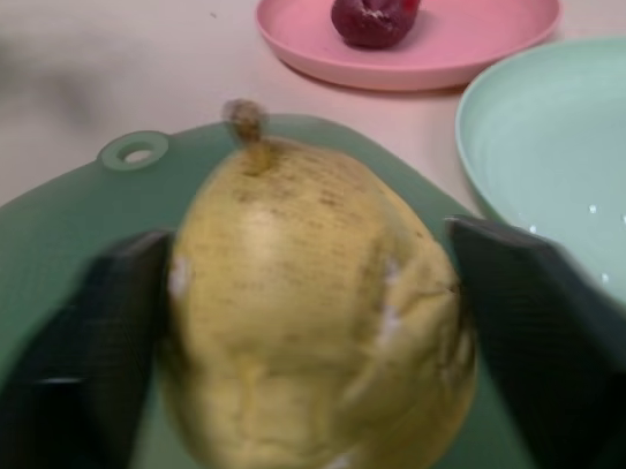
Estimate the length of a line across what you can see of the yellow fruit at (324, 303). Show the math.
True span: about 5.2 cm
Edge pixels: (168, 287), (460, 317)
Span in pixels = sqrt((460 - 168)^2 + (317 - 287)^2) = 294 px
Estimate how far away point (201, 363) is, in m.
0.075
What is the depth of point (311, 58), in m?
0.266
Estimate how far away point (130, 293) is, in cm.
7.4
